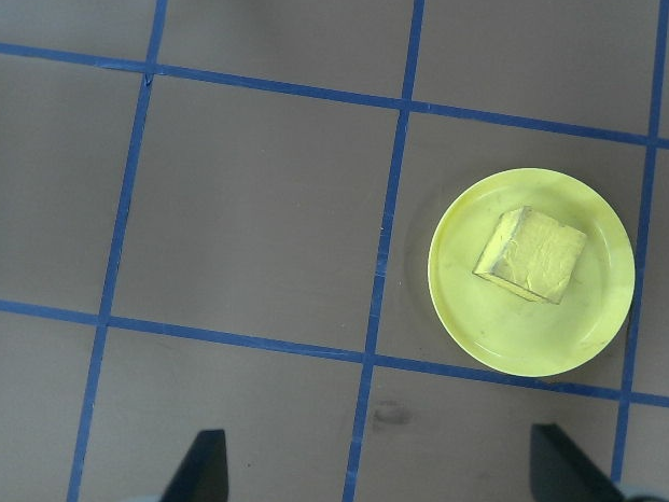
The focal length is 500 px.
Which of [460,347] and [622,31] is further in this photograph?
[622,31]

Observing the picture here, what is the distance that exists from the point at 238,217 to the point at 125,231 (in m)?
0.10

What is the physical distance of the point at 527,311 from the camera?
0.45 meters

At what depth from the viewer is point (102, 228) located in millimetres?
456

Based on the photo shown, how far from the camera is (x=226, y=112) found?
462 mm

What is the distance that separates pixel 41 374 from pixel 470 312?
39.0 cm

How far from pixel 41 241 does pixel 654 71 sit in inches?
23.28

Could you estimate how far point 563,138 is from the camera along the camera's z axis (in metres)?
0.46

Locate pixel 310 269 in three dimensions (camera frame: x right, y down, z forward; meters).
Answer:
(-0.022, 0.017, 0.454)

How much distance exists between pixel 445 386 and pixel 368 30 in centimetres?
33.6

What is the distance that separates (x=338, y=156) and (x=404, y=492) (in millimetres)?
310

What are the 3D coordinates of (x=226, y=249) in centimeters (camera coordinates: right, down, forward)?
(-9.8, -0.1, 45.5)

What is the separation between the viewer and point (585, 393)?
1.475 ft

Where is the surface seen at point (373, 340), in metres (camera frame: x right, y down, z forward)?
(0.035, 0.082, 0.451)

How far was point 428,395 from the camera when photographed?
44.9 centimetres

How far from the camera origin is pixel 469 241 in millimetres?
453

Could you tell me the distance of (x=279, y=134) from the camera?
0.46m

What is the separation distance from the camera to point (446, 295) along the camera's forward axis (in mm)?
449

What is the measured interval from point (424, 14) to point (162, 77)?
25.2 cm
